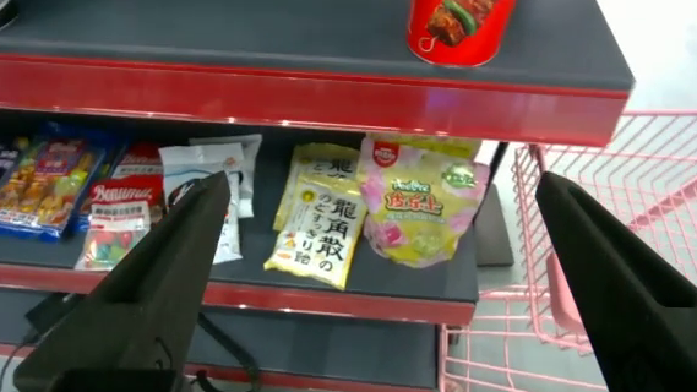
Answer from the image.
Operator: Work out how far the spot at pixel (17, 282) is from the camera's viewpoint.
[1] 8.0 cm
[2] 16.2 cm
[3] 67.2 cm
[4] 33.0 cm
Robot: 3
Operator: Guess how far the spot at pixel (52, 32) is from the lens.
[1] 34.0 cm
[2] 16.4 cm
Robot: 1
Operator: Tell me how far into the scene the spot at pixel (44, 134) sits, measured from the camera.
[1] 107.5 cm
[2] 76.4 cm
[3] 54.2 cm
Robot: 2
